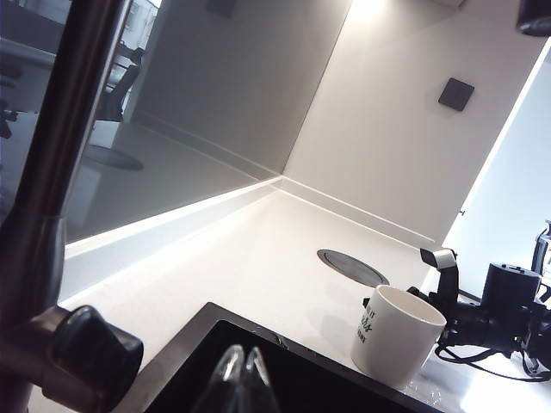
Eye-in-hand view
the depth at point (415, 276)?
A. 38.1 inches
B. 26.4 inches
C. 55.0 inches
A.
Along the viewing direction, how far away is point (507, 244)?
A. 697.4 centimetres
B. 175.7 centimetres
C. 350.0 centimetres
C.
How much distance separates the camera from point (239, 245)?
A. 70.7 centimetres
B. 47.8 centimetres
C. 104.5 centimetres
A.
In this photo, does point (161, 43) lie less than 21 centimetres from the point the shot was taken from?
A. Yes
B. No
B.
